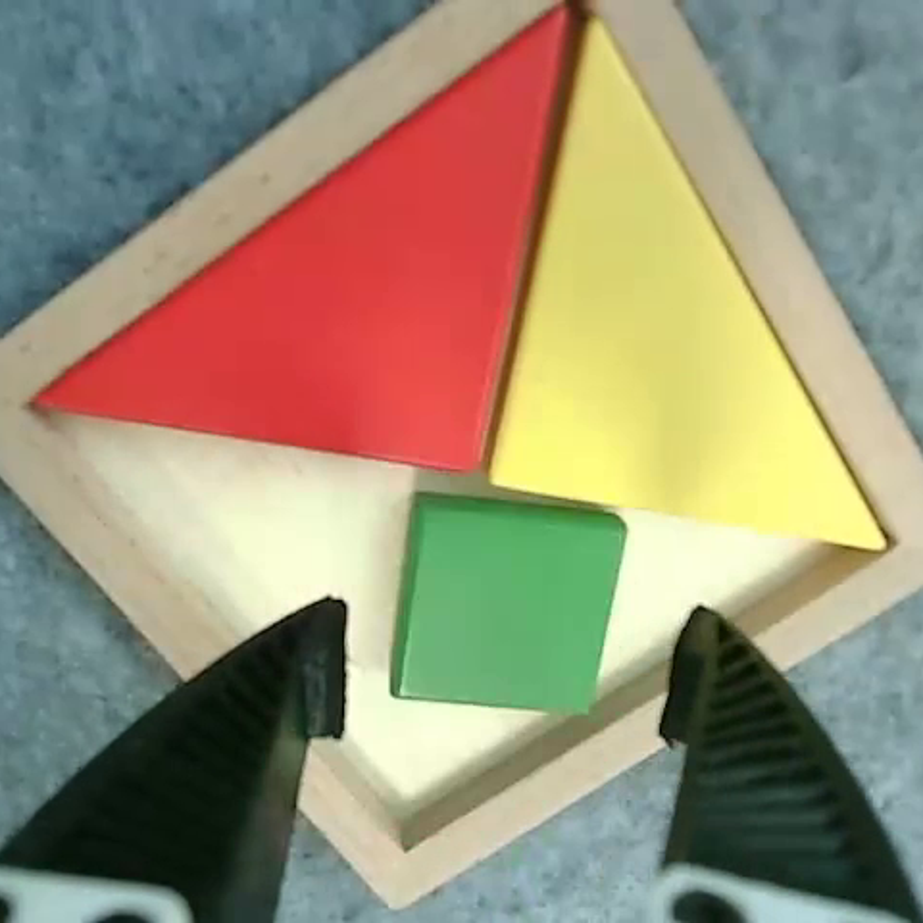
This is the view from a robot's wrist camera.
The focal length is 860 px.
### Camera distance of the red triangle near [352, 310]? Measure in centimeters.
12.8 cm

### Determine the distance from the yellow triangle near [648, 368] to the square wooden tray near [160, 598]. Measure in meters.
0.086 m

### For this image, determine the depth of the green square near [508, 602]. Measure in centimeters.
14.1 cm

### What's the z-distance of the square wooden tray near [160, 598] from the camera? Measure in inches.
5.5 in

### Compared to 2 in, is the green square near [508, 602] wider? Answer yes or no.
no

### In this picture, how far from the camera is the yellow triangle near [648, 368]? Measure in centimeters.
13.3 cm

